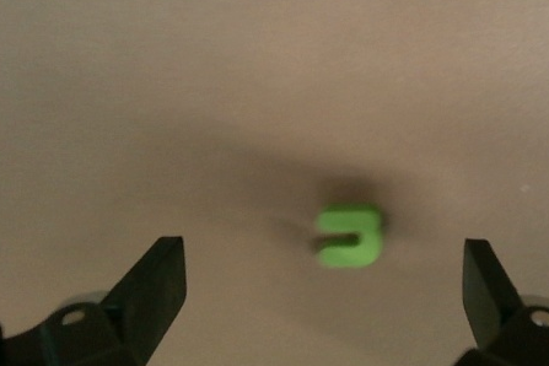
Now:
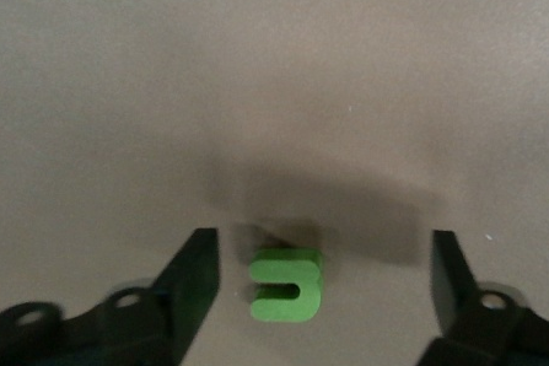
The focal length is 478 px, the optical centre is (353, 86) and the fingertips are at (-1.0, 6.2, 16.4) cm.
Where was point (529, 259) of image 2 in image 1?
out of view
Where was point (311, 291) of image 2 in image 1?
[372, 237]
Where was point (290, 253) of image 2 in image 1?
[351, 206]
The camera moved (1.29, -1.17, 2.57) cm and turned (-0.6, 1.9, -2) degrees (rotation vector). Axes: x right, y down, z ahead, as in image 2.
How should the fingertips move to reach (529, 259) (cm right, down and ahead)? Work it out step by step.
In image 1: out of view, so can't triangulate
Depth: about 16.2 cm
Right of the camera = (x - centre x) * depth / focal length = (529 - 353) * 16.2 / 478 = 6.0 cm
Down from the camera = (y - centre y) * depth / focal length = (259 - 86) * 16.2 / 478 = 5.9 cm
From the fingertips = (right, down, depth) - fingertips = (6.0, 5.9, 16.2) - (-1.0, 6.2, 16.4) = (7.0, -0.3, -0.2) cm
Between the fingers? no
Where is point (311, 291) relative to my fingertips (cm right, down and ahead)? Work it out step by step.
In image 1: (372, 237)
Lens distortion: small
Corrected for the turn = (372, 237) rotated by (0.6, -1.9, 2) degrees = (351, 232)
Disparity in y = 232 - 291 = -59 px
Pixels from centre = 232 - 86 = 146 px
Depth = (focal length * move down - pixels from centre * move ahead) / disparity = (478 * (-1.17) - 146 * 2.57) / (-59) = (-559.26 - 375.22) / (-59) = -934.48 / (-59) = 15.8 cm
Right of the camera = (x - centre x) * depth / focal length = (311 - 353) * 15.8 / 478 = -1.4 cm
Down from the camera = (y - centre y) * depth / focal length = (291 - 86) * 15.8 / 478 = 6.8 cm
From the fingertips = (right, down, depth) - fingertips = (-1.4, 6.8, 15.8) - (-1.0, 6.2, 16.4) = (-0.4, 0.6, -0.6) cm
Between the fingers? yes
